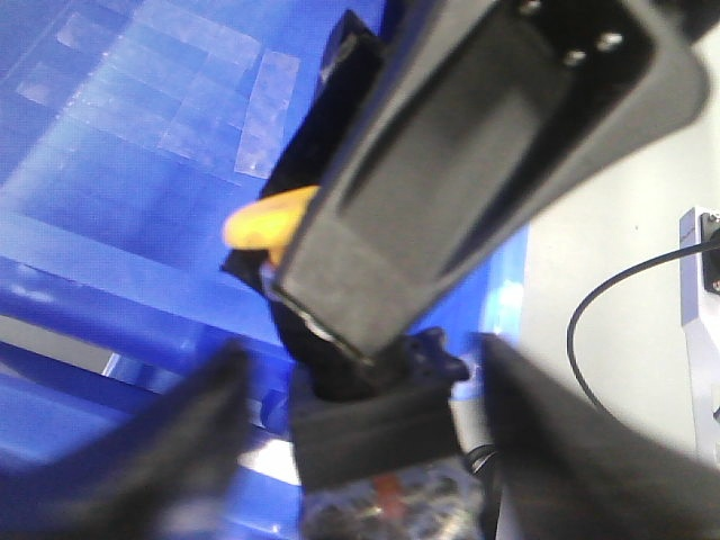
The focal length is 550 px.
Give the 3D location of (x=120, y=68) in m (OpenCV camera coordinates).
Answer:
(-0.178, -0.131, 0.413)

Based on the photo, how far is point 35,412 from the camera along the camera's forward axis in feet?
0.519

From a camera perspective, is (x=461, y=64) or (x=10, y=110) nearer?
(x=461, y=64)

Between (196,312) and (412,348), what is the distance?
0.094m

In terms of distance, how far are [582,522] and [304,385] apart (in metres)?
0.054

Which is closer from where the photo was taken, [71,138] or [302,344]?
[302,344]

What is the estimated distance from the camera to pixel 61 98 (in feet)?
1.268

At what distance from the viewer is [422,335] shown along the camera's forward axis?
120 mm

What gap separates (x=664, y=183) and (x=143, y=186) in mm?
1604

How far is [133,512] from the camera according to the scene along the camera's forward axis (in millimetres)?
76

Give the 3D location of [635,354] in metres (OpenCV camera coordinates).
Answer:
(0.650, 0.261, 1.319)

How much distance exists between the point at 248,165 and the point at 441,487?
1.098ft

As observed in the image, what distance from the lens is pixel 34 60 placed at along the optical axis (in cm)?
39.2

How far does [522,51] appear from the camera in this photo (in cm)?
9.1

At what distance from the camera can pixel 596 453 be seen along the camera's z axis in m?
0.077

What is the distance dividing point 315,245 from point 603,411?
5.2 cm

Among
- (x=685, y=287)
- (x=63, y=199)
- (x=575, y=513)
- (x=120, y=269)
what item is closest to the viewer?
(x=575, y=513)

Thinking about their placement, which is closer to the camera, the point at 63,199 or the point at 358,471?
the point at 358,471

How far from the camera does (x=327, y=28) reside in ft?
1.636

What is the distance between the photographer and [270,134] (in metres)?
0.429

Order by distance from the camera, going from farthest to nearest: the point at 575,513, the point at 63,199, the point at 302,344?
the point at 63,199 → the point at 302,344 → the point at 575,513

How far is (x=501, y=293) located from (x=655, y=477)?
149mm

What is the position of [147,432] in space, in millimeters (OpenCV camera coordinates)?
(-33, 29, 86)
